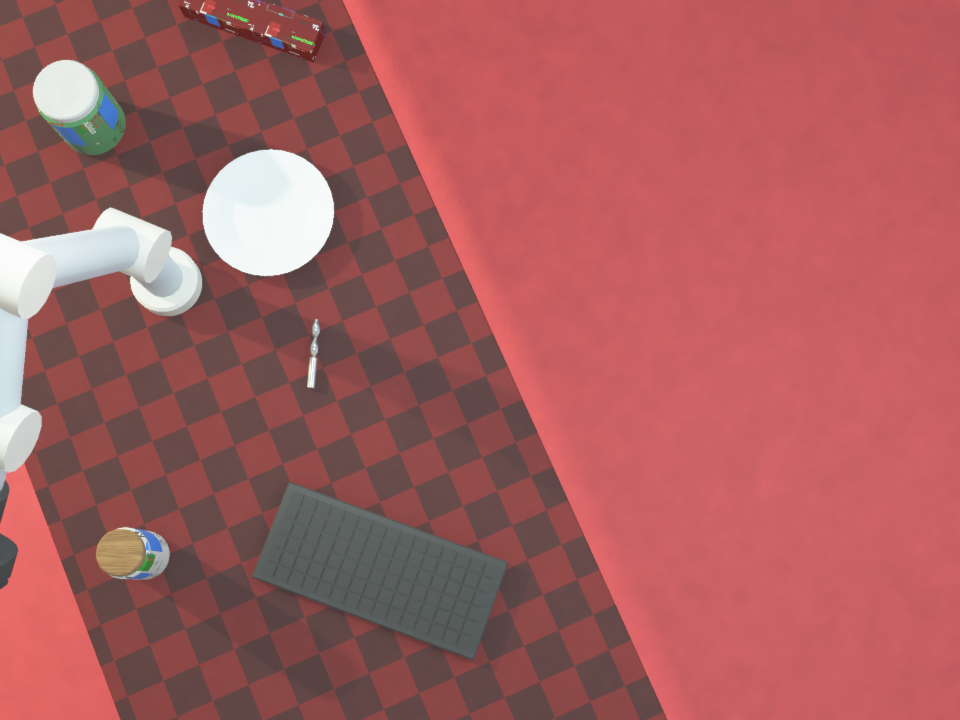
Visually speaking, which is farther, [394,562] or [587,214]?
[587,214]

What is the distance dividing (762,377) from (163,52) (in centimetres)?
127.8

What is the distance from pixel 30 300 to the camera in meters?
1.186

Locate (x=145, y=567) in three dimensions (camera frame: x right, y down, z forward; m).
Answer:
(-0.403, 0.250, 1.498)

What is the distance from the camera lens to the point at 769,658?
2.302 metres

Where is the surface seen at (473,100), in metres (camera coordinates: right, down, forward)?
(-0.013, -0.522, 2.499)

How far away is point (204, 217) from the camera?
5.450 feet

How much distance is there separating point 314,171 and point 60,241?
0.468 metres

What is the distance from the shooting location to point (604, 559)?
233.4cm

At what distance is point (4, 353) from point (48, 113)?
0.486 metres

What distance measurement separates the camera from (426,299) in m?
1.661

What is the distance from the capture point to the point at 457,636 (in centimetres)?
156.5

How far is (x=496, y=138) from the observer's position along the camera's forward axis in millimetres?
2485

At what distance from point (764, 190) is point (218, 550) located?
4.522 ft

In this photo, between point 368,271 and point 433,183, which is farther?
point 433,183

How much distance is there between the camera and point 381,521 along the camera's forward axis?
5.228ft
